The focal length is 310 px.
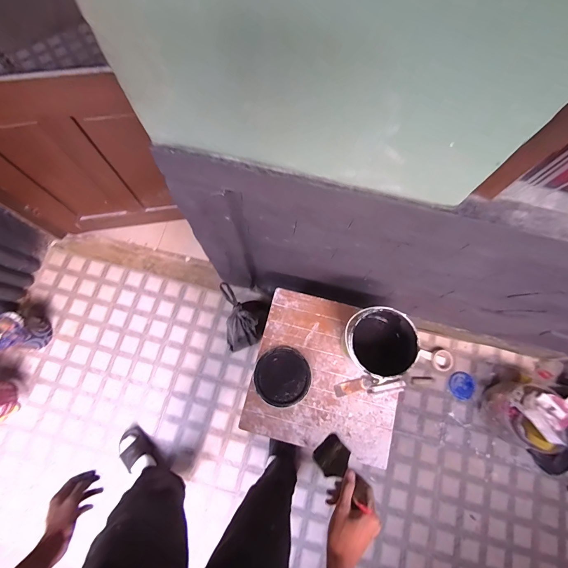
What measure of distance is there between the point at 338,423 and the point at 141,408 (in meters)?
0.910

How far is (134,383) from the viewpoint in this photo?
54.56 inches

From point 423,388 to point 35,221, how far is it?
6.331 ft

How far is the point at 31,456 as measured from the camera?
128.8cm

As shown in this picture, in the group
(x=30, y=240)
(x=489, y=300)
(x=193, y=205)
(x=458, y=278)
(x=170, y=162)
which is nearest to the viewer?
(x=170, y=162)

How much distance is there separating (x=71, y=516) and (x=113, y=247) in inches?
50.74

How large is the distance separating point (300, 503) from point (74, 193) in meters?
1.697

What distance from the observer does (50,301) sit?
4.797ft

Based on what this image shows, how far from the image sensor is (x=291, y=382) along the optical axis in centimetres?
95.3

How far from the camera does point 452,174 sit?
0.494m

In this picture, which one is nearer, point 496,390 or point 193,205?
point 193,205

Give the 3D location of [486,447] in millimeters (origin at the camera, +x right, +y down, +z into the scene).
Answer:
(884, 715, 1341)

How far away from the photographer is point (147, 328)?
57.07 inches

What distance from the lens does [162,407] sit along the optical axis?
4.479 ft

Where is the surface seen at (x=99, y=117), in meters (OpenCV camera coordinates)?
(-0.619, -0.559, 1.030)

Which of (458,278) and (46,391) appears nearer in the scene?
(458,278)

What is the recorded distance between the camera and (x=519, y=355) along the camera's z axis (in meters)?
1.433

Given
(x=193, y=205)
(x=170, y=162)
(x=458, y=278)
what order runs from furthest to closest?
(x=458, y=278) > (x=193, y=205) > (x=170, y=162)

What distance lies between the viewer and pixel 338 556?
469 millimetres

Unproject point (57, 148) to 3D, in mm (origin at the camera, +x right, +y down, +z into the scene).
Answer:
(-852, -510, 1151)

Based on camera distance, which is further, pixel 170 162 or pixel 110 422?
pixel 110 422

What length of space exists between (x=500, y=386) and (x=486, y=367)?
12.6cm

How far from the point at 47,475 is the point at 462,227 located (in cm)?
172.8
